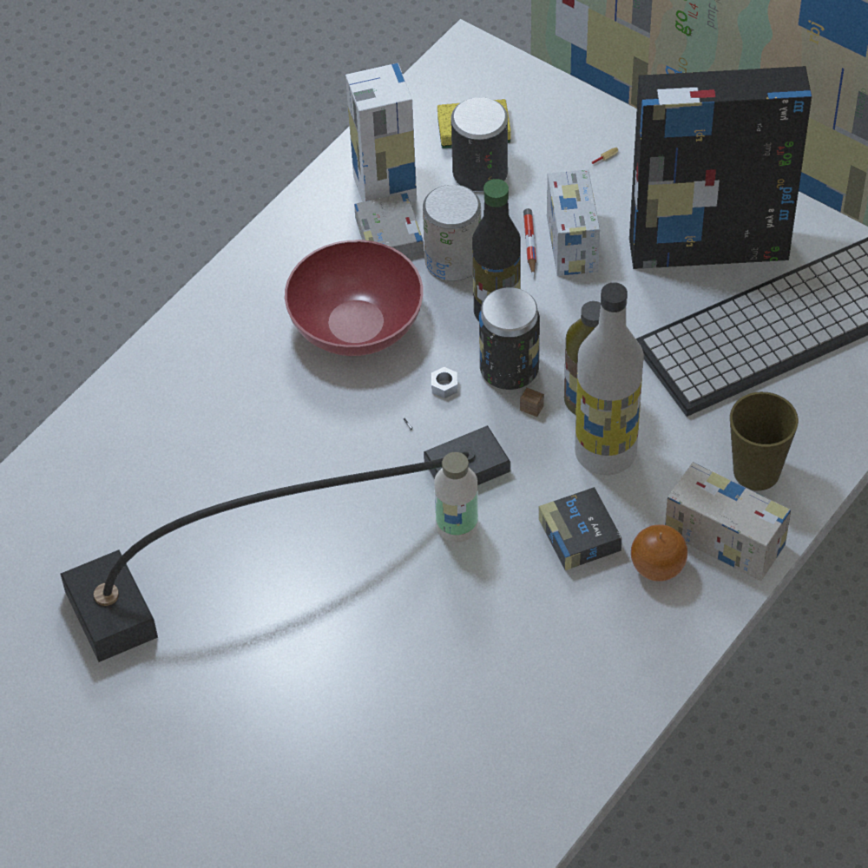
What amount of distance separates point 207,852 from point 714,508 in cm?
70.4

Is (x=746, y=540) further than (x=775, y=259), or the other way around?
(x=775, y=259)

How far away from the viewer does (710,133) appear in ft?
9.774

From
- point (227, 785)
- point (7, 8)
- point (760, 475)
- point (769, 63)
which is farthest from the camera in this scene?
point (7, 8)

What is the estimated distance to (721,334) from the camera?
121.64 inches

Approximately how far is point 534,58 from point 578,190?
33.6 cm

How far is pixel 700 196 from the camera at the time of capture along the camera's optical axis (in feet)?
10.076

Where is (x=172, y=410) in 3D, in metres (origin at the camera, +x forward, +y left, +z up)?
(3.062, 0.325, 0.030)

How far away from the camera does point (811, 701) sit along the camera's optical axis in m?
3.629

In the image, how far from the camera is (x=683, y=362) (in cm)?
306.8

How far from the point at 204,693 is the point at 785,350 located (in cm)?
84.7

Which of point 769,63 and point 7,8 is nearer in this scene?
point 769,63

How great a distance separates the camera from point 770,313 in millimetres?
3107

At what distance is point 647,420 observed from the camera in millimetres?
3034

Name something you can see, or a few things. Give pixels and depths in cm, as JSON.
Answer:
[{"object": "block", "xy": [531, 402], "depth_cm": 302.2}, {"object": "box", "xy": [580, 529], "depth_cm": 290.7}]

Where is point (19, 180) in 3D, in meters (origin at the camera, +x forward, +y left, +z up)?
(4.283, 0.721, 0.441)

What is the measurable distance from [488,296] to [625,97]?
0.769 meters

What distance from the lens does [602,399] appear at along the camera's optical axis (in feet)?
9.405
